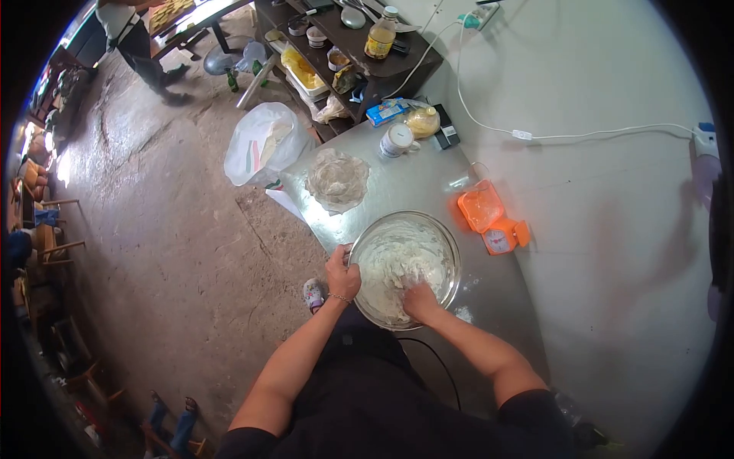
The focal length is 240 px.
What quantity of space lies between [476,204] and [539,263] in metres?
0.357

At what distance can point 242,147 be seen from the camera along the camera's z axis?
788mm

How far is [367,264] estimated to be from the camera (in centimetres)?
71.0

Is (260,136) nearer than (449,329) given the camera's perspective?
No

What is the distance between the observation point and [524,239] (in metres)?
0.667

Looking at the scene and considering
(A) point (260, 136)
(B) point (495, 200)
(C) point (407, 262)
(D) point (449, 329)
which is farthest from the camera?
(A) point (260, 136)

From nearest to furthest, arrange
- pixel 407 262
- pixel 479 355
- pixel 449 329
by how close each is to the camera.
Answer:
pixel 479 355, pixel 449 329, pixel 407 262

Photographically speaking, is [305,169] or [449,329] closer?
[449,329]

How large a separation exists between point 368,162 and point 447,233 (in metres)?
0.329

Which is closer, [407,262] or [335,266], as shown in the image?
[335,266]

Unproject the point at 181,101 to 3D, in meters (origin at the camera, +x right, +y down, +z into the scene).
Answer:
(-1.507, -1.038, 1.229)

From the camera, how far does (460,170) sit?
2.622 ft

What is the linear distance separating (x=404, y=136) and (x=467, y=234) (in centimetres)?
41.6

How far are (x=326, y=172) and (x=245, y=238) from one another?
948 mm

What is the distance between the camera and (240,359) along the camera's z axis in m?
1.288

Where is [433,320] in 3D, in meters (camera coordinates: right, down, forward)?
(0.162, 0.221, 0.534)

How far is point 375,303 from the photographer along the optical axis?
0.659 m

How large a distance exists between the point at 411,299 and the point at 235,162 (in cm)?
79.5

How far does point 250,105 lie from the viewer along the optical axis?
1.352 metres

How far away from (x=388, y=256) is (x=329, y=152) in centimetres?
37.0

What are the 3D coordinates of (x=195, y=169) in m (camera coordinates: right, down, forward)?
(-1.192, -0.423, 1.271)

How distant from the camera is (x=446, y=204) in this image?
783 mm

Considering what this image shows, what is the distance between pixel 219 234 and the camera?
1315 mm
